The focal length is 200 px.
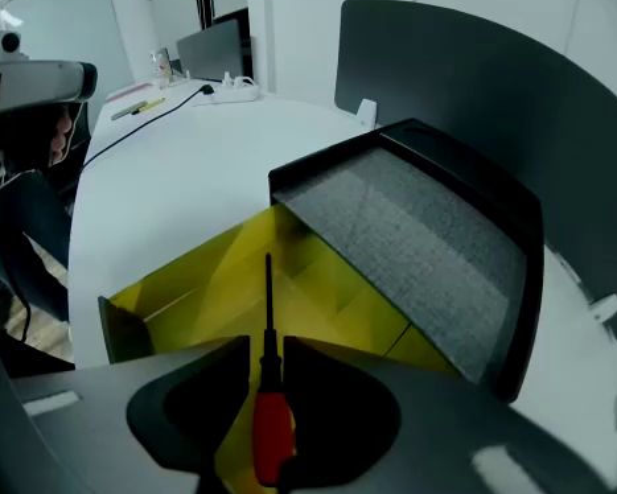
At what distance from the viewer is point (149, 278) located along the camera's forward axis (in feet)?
0.375

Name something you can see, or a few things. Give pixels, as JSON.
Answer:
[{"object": "screwdriver", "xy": [268, 423]}]

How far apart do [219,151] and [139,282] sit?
0.273m

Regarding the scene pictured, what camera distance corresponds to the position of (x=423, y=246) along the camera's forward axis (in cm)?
13.7

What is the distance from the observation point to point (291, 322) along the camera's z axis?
15.5 cm

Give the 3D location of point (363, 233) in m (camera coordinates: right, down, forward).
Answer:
(0.038, -0.009, 0.138)

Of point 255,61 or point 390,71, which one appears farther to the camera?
point 255,61

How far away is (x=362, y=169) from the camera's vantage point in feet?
0.594

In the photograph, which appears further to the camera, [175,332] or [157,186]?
[157,186]

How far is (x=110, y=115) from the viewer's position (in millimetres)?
531

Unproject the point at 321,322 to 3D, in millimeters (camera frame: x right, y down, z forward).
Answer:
(12, 61, 157)

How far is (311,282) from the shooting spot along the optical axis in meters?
0.177

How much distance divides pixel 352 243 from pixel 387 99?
1.207 feet

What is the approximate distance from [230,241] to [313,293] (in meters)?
0.083

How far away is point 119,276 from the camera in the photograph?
150 mm

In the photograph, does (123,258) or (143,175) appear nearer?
(123,258)

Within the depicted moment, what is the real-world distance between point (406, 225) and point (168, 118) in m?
0.638

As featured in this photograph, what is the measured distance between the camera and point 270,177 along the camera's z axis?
14.0 cm
